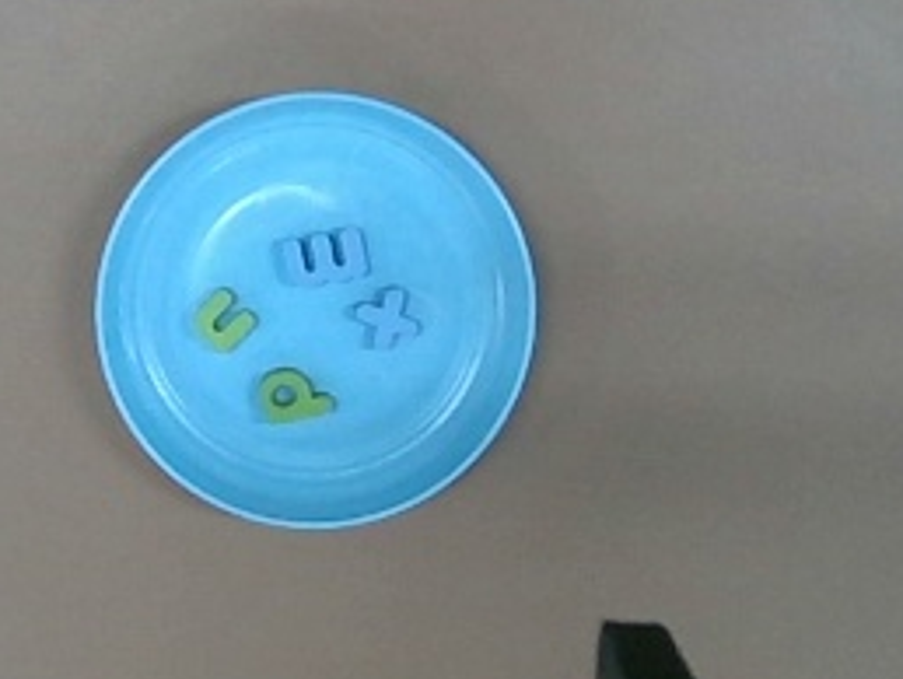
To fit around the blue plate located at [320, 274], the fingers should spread 8 in.
